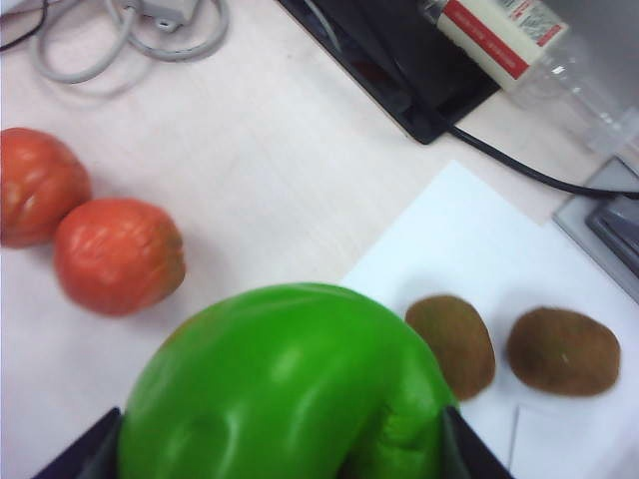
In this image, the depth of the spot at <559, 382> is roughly 29.4 cm.
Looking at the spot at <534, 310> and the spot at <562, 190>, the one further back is the spot at <562, 190>.
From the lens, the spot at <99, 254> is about 25.1 cm away.
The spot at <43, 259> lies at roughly 31.9 cm from the camera.
